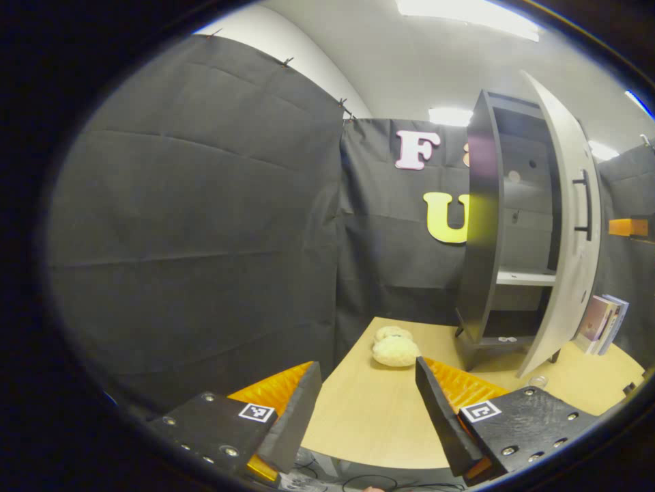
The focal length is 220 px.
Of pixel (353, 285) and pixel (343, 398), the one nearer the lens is pixel (343, 398).
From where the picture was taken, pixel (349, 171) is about 1.205 metres away.
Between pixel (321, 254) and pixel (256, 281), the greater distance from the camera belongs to pixel (321, 254).
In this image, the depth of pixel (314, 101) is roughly 1.000 metres.
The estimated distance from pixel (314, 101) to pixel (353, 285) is 1.218 metres.
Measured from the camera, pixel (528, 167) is 0.534 metres away.
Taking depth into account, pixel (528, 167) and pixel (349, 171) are 0.948 metres apart.
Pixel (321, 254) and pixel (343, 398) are 0.805 metres apart.
